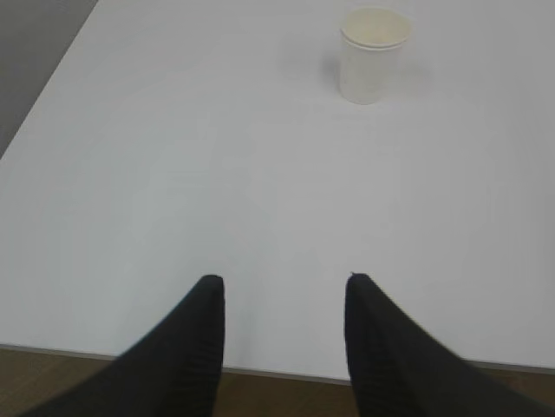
Distance from camera to the point at (252, 257): does it exceed 0.2 m? Write 1 for yes and 0 for no. Answer: 1
Does the gap between the lens and the paper cup at (372, 54) exceed 0.74 m? Write 1 for yes and 0 for no. Answer: 0
Quick one: depth of the point at (128, 208)? Use meters. Answer: 0.401 m
Say the depth of the point at (98, 214). Use meters. Answer: 0.396 m
Tell me the distance from the camera to the point at (263, 229). Use meters. Answer: 0.389 m
